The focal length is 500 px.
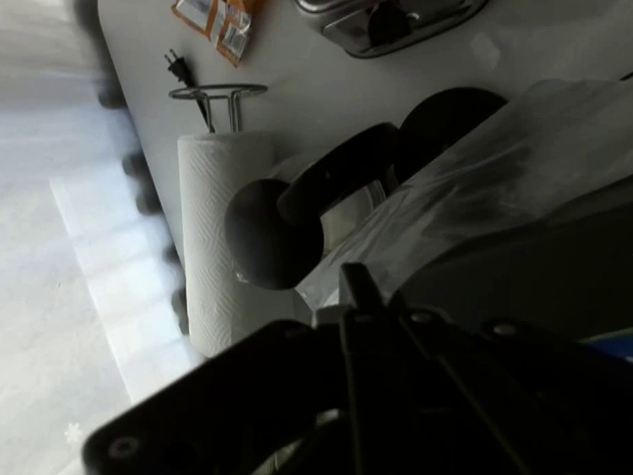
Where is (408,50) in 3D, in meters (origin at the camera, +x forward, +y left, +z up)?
(0.590, -0.104, 0.214)

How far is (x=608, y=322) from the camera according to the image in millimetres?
388

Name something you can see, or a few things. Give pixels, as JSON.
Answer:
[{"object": "paper towel roll", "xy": [215, 232]}]

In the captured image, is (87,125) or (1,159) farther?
(87,125)

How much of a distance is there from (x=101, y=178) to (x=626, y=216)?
0.652 metres

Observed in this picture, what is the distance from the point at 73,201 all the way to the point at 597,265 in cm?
62.2

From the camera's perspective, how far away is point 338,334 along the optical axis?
12.9 centimetres

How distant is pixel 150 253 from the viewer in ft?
2.544

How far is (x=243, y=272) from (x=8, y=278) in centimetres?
29.4

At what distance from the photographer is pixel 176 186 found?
0.777 m

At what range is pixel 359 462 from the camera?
74 millimetres

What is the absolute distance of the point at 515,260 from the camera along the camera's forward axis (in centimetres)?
40.4

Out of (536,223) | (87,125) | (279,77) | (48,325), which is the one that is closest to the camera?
(536,223)

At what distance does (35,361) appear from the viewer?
0.569 meters

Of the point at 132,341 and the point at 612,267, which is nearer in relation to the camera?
the point at 612,267

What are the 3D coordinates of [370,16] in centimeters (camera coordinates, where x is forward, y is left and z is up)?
(46.0, -4.8, 19.9)

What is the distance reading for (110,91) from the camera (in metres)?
0.781

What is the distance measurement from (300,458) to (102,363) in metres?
0.642
